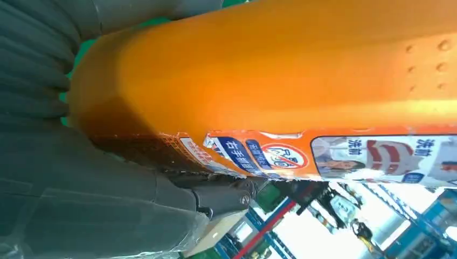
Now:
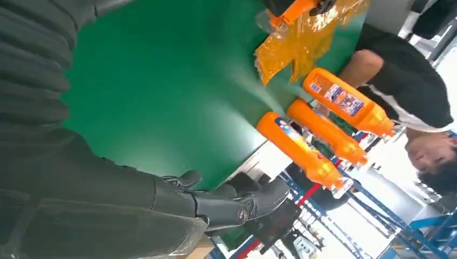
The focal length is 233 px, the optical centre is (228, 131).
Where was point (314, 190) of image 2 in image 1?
hidden
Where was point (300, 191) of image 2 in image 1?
hidden
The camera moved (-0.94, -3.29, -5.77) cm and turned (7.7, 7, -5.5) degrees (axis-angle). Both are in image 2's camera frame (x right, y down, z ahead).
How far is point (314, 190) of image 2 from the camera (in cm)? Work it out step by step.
Match in image 1: hidden, so can't triangulate
Estimated depth ≈ 228.8 cm
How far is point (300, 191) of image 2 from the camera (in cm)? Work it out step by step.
Match in image 1: hidden, so can't triangulate
Estimated depth ≈ 234.2 cm
